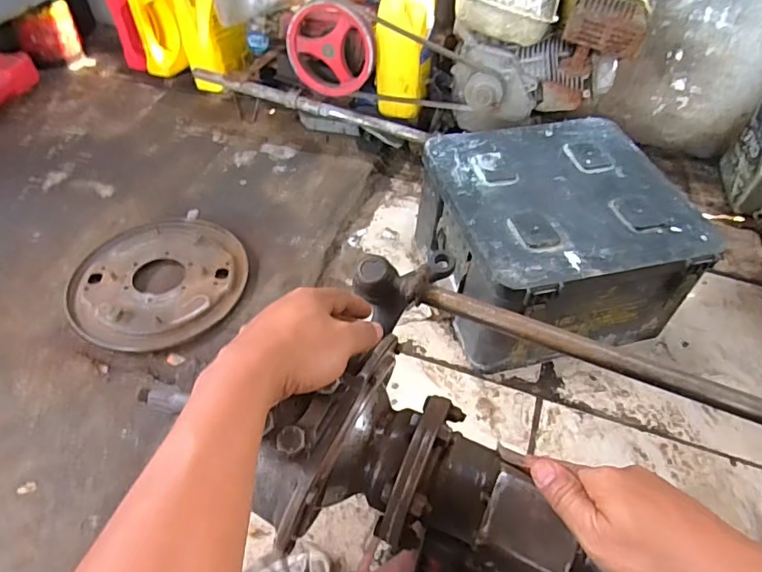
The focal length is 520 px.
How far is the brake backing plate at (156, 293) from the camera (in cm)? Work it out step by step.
Edges: (64, 308), (249, 262)
Actual size ≈ 34.8 cm
Size in pixels = √((249 − 64)² + (308 − 262)²) = 191 px
Depth = focal length × actual size ÷ size in pixels = 520 × 34.8 ÷ 191 = 94.7 cm
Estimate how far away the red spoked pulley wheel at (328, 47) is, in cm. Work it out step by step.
Edges: (330, 0), (330, 97)
Actual size ≈ 20.4 cm
Size in pixels = 97 − 0 = 97 px
Depth = focal length × actual size ÷ size in pixels = 520 × 20.4 ÷ 97 = 109.4 cm
